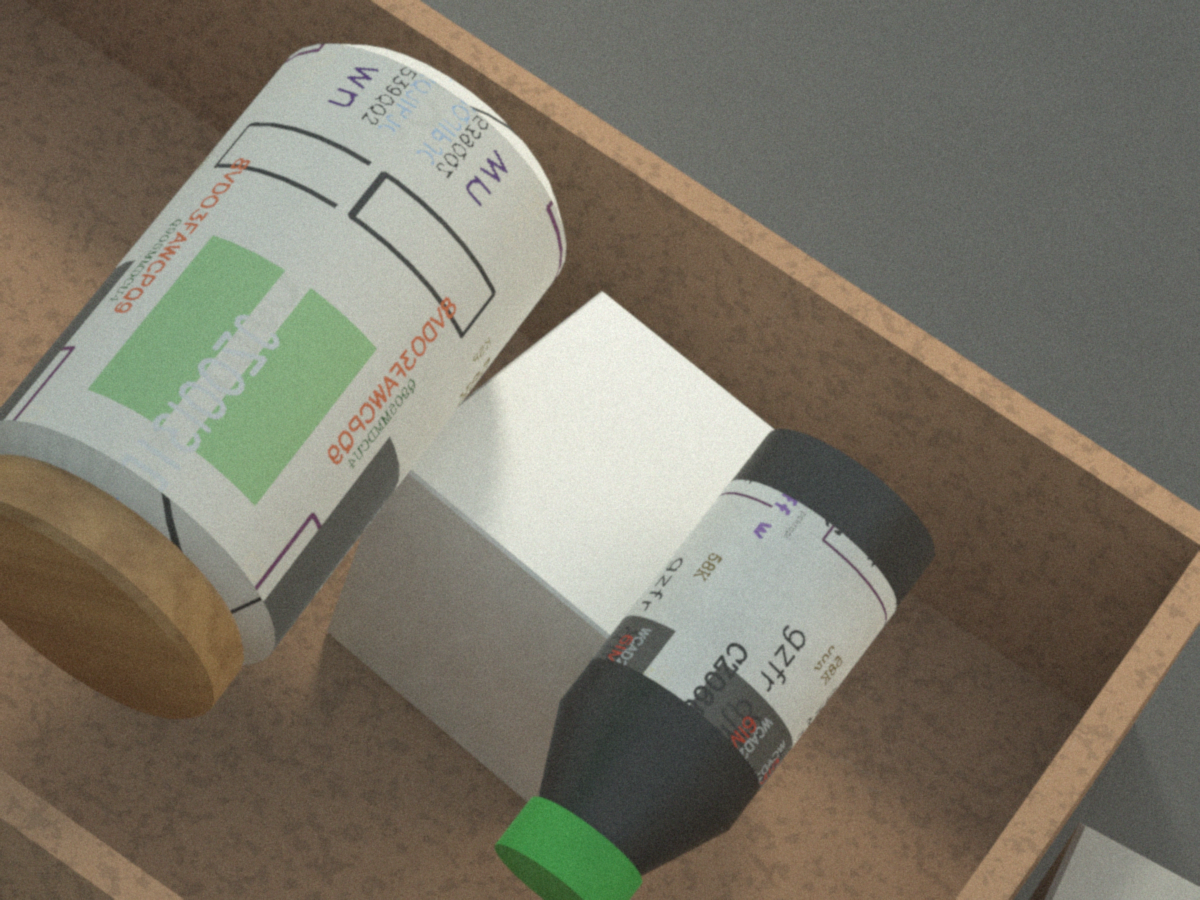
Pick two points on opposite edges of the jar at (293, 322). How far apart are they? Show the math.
Real size ≈ 15.4 cm
Endpoints: (42, 654), (468, 91)
Size in the image = √((468 − 42)² + (654 − 91)²) = 706 px
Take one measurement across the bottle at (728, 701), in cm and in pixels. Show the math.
Real size ≈ 4.6 cm
Endpoints: (622, 620), (790, 749)
Size in the image = √((790 − 622)² + (749 − 620)²) = 212 px
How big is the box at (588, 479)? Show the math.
Real size ≈ 10.4 cm
Endpoints: (417, 707), (682, 357)
Size in the image = √((682 − 417)² + (707 − 357)²) = 439 px
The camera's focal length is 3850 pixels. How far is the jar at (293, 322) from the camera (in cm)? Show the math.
Depth = focal length × real size ÷ size in the image = 3850 × 15.4 ÷ 706 = 84.0 cm
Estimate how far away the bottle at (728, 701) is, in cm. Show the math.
Depth = focal length × real size ÷ size in the image = 3850 × 4.6 ÷ 212 = 83.5 cm
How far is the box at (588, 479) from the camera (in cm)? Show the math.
Depth = focal length × real size ÷ size in the image = 3850 × 10.4 ÷ 439 = 91.2 cm
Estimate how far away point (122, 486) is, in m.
0.789
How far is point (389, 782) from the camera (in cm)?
89.7
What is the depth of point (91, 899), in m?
0.778
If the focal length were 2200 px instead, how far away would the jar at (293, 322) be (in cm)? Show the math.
Depth = focal length × real size ÷ size in the image = 2200 × 15.4 ÷ 706 = 48.0 cm
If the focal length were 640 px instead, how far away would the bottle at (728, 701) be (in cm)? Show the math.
Depth = focal length × real size ÷ size in the image = 640 × 4.6 ÷ 212 = 13.9 cm
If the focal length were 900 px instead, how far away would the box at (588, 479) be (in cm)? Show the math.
Depth = focal length × real size ÷ size in the image = 900 × 10.4 ÷ 439 = 21.3 cm
